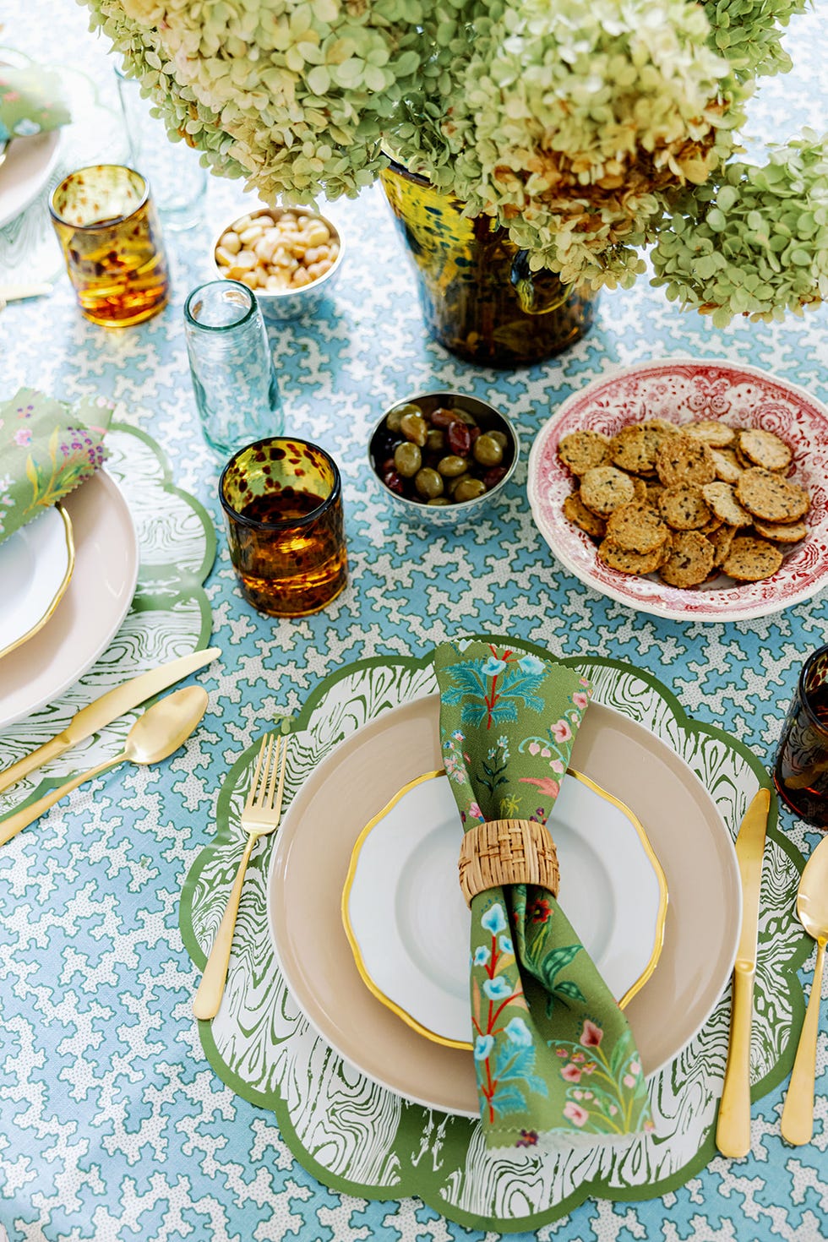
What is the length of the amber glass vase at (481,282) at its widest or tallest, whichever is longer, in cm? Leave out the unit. 18.6
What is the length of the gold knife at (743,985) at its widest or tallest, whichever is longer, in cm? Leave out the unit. 21.7
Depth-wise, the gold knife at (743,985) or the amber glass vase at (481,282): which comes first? gold knife
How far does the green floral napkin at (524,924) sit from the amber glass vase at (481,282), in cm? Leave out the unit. 50.9
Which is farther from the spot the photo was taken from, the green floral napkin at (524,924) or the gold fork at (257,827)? gold fork
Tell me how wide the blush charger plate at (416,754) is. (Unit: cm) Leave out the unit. 28.1
